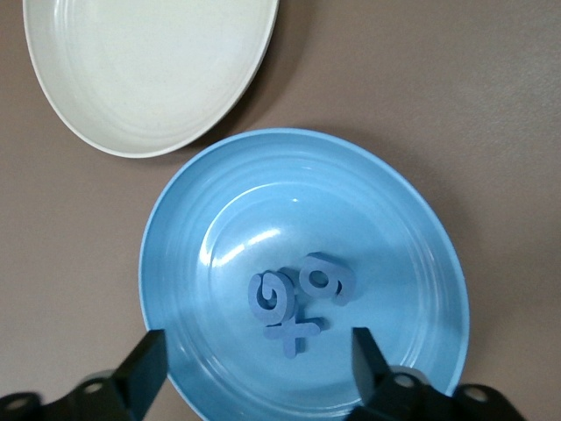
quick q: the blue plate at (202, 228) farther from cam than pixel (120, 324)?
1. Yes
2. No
2. No
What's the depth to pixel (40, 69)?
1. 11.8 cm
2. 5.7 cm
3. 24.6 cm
3. 24.6 cm
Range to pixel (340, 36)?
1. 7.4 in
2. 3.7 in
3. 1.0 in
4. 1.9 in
1. 7.4 in
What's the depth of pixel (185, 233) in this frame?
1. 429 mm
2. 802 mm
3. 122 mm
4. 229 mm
4. 229 mm
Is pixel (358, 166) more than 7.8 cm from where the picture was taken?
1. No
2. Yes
2. Yes
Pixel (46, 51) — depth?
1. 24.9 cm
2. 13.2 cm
1. 24.9 cm
